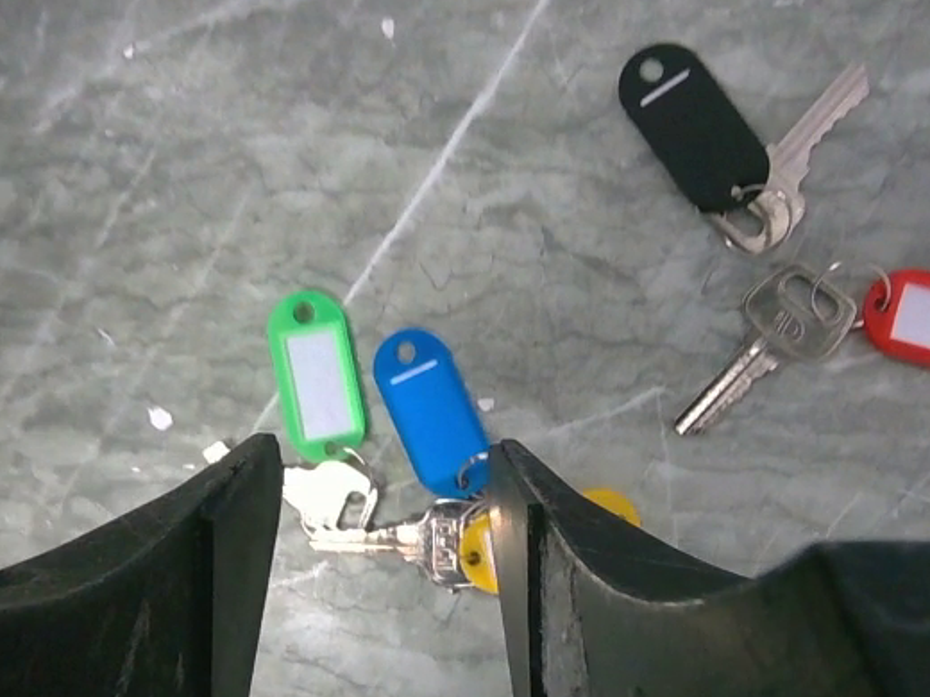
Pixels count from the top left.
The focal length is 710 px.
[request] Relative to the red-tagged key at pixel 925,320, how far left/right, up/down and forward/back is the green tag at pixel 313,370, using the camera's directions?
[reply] left: 15.3 centimetres, then down: 1.2 centimetres, then forward: 2.8 centimetres
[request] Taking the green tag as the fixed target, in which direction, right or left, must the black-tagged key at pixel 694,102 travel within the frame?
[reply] left
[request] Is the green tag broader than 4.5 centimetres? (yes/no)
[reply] no
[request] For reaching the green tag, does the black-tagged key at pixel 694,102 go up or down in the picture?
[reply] down
